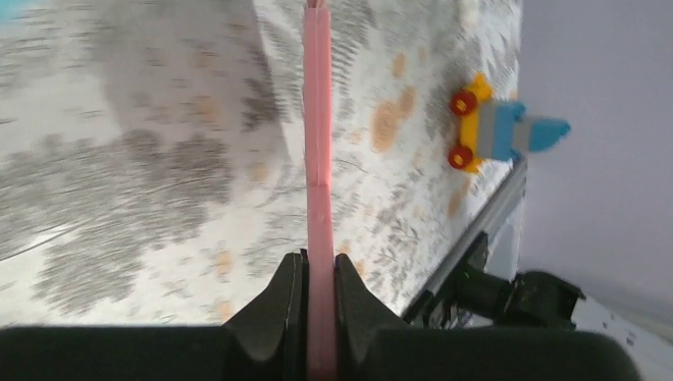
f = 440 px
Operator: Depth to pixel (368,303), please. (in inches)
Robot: I'd say 3.8 in.
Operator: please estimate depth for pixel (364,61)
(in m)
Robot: About 0.356 m from the camera.
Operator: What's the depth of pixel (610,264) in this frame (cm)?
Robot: I'd estimate 83.6 cm.
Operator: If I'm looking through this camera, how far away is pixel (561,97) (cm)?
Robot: Its depth is about 73.1 cm.
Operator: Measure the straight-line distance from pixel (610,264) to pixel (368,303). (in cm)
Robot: Roughly 91.0 cm.
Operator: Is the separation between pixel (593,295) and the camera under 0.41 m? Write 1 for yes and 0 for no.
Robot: 0
